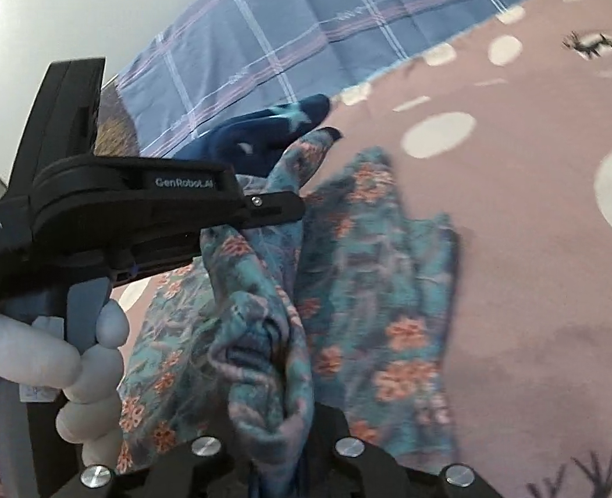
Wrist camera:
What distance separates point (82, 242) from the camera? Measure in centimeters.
10.4
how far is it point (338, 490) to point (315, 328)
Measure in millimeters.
128
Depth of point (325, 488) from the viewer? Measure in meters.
0.067
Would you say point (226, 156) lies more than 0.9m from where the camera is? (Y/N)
N
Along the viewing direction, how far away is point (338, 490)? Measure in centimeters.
6.7
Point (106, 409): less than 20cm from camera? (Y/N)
Y
